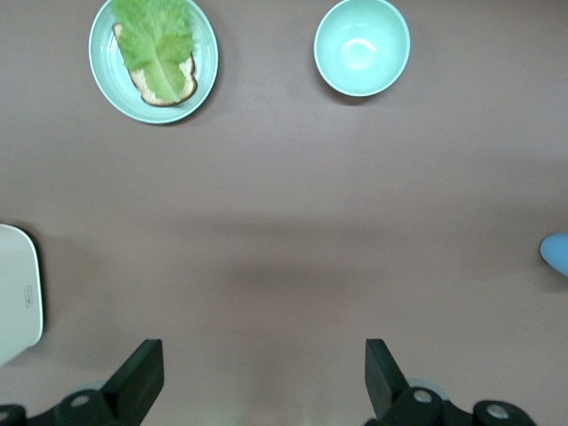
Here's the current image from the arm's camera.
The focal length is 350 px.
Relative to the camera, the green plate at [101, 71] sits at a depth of 20.9 inches.
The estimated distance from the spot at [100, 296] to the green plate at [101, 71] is 15.4 inches.
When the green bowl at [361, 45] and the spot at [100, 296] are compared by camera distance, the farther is the spot at [100, 296].
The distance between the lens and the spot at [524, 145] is 21.9 inches.
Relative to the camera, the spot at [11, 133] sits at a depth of 22.5 inches.
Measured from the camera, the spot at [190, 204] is 23.2 inches away.
